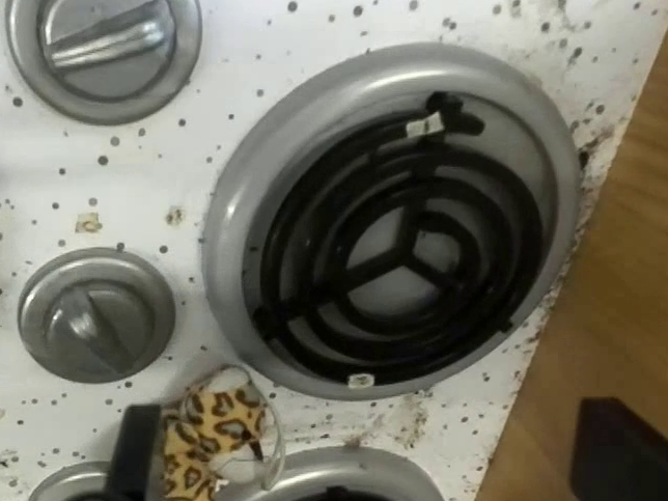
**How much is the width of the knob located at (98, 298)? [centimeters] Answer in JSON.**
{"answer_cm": 5.1}

